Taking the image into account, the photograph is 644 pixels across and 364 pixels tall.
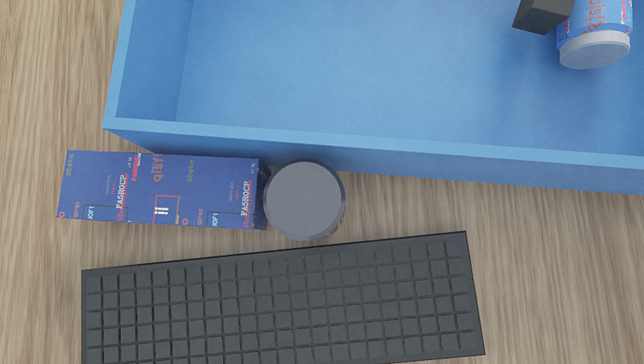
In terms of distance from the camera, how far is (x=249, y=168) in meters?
0.388

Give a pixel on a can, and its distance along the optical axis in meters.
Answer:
[304,200], 0.341 meters

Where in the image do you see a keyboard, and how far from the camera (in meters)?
(288,306), 0.418 meters

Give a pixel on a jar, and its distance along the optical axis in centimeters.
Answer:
(595, 33), 39.8 centimeters

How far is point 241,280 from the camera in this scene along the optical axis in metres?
0.425

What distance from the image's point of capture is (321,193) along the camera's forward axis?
341 mm

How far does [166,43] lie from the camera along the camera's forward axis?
1.426 feet

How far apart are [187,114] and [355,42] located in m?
0.223

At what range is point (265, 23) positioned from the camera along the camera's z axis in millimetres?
486

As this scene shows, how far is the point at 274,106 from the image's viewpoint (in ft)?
1.536

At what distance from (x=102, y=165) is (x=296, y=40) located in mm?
263

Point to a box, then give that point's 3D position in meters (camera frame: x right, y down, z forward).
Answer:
(164, 189), at (-0.158, 0.008, 0.389)

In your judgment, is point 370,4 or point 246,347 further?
point 370,4

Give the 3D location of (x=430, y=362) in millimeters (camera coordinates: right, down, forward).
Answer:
(117, 195, 418)

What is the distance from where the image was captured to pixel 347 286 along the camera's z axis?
421mm

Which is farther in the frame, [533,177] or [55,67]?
[55,67]

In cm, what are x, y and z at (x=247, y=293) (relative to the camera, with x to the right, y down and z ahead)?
(-8.1, 12.1, 42.3)

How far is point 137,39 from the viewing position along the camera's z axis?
1.238 feet

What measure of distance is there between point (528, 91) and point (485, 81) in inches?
1.96

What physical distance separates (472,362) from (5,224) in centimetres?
56.1
